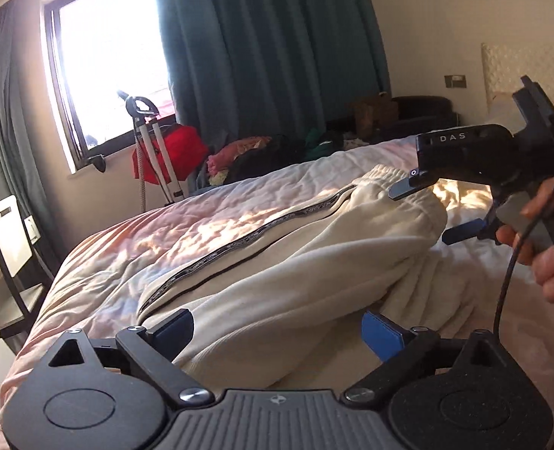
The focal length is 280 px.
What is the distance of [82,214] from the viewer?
1.573 m

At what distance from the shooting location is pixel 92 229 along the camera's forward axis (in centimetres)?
162.0

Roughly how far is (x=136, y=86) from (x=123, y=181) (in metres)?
0.659

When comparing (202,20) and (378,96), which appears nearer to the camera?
(202,20)

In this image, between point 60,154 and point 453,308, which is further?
point 60,154

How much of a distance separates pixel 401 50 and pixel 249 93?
45.42 inches

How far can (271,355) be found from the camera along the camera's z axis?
18.7cm

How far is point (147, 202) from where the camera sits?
164.1cm

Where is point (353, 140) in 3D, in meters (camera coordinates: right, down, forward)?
(0.459, -0.515, 1.613)

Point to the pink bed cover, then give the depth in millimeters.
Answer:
[144, 239], 584 millimeters

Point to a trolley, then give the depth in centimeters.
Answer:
(164, 153), 132.5 centimeters

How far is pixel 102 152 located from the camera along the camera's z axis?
62.07 inches

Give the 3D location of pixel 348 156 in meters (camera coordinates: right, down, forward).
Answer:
(0.211, -0.205, 0.803)

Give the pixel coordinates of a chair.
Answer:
[11, 246]

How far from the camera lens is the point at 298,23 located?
60.94 inches

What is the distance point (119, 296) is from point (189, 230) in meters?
0.234

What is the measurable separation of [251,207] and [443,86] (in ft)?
5.367

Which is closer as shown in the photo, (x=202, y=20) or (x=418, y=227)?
(x=418, y=227)

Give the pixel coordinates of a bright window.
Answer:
(106, 76)

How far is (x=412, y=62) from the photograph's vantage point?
1582 millimetres

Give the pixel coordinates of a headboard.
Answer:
(530, 72)

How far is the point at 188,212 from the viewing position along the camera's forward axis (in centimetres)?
68.2
